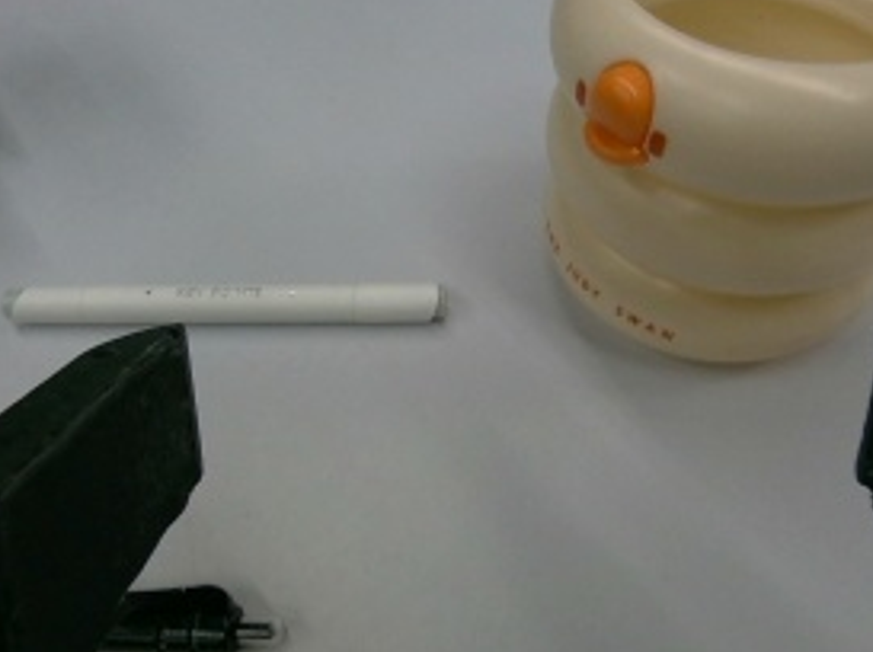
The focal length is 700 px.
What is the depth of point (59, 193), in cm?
27.0
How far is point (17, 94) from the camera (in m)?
0.312
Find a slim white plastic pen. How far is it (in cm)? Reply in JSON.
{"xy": [225, 302], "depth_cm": 22.1}
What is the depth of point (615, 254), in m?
0.183
